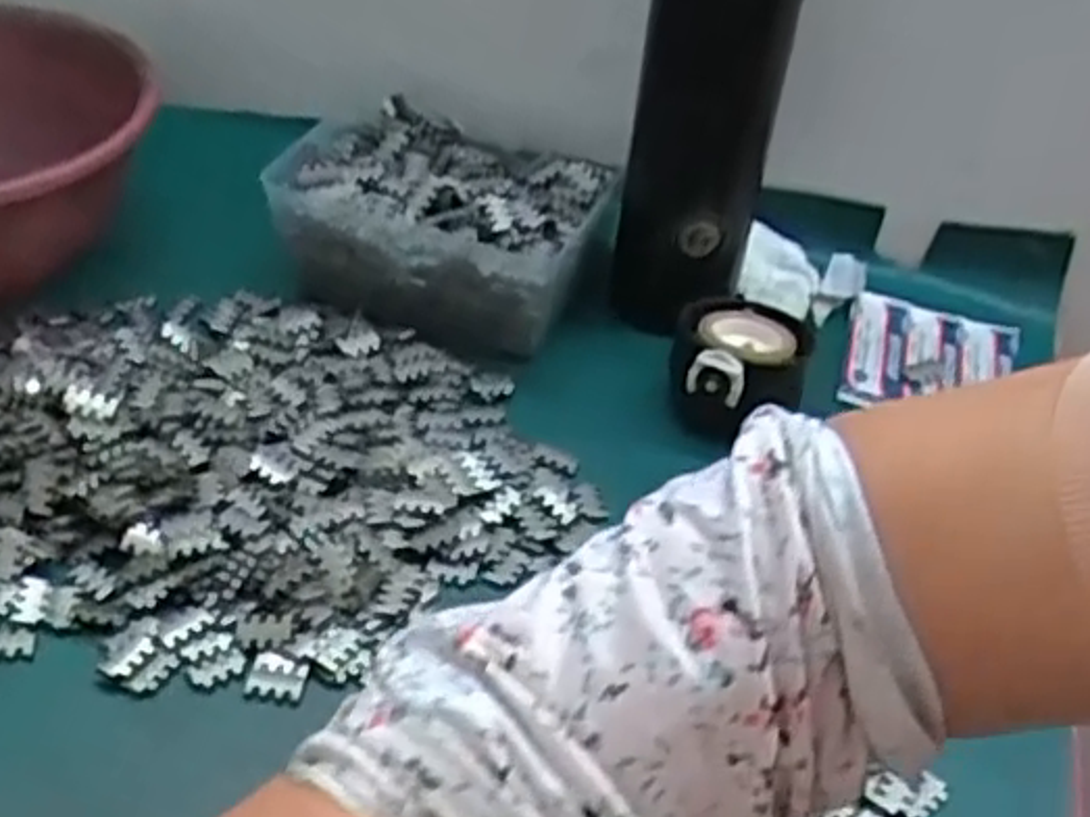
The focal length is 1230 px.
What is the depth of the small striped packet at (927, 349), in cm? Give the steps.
Endpoints: (847, 349), (1018, 349)
Actual size ≈ 8.2 cm
Size in the image = 1018 - 847 = 171 px
Depth = focal length · actual size / size in the image = 1230 · 8.2 / 171 = 59.0 cm
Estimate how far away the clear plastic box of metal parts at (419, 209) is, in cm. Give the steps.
Endpoints: (264, 167), (578, 271)
Actual size ≈ 16.3 cm
Size in the image = √((578 - 264)² + (271 - 167)²) = 331 px
Depth = focal length · actual size / size in the image = 1230 · 16.3 / 331 = 60.6 cm
